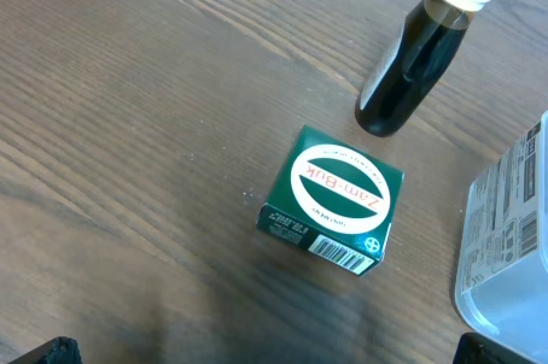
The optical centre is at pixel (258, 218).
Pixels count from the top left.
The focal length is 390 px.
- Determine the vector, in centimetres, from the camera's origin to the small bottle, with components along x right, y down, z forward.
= (8.8, -9.0, 21.6)
